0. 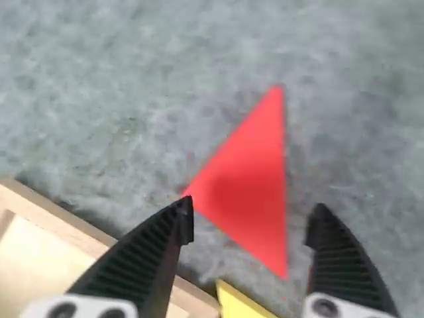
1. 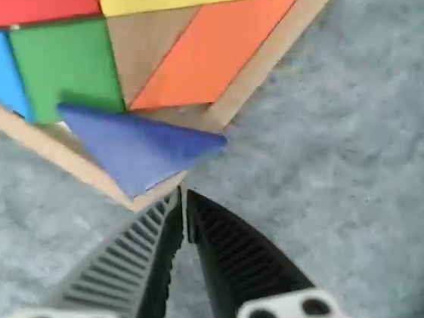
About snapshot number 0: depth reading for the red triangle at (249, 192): 0.148 meters
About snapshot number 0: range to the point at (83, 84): 0.136 meters
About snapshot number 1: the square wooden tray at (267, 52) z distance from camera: 0.125 meters
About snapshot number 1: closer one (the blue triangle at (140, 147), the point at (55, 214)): the blue triangle at (140, 147)
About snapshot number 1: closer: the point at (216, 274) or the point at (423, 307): the point at (216, 274)
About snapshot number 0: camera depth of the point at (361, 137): 0.147 meters
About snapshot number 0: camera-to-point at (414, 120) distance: 0.146 meters
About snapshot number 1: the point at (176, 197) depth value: 0.119 meters
